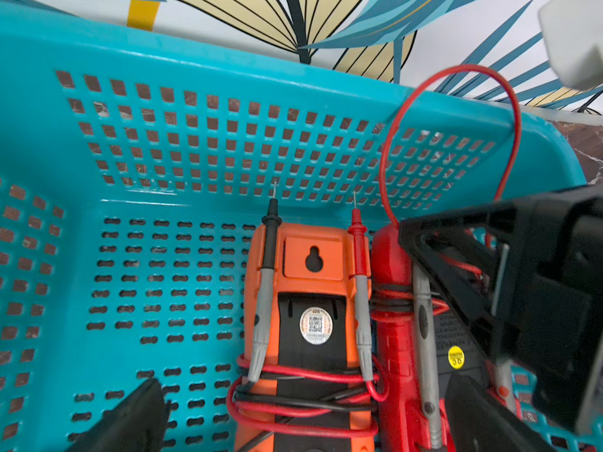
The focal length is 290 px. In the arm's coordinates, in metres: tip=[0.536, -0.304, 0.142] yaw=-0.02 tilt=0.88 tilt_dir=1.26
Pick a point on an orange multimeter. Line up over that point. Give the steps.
Orange multimeter: at (310, 279)
Where the gripper would land: (264, 370)
Offset right in the image ≈ 0.028 m
Offset up in the image ≈ 0.048 m
Image right, in the arm's axes = (cos(yaw), sin(yaw)) = (cos(-0.02), sin(-0.02)) = (1.000, -0.020)
Image up, in the arm's axes = (-sin(yaw), cos(yaw)) = (0.020, 1.000)
Move = offset right * image right + offset up * image up = 0.028 * (1.000, -0.020) + 0.048 * (0.020, 1.000) = (0.029, 0.047) m
New position = tip + move = (0.536, -0.304) + (0.029, 0.047) = (0.565, -0.257) m
Length of the move = sqrt(0.029^2 + 0.047^2) = 0.055 m
Lined up before moving (within 0.02 m)? 0.055 >= 0.02, so no
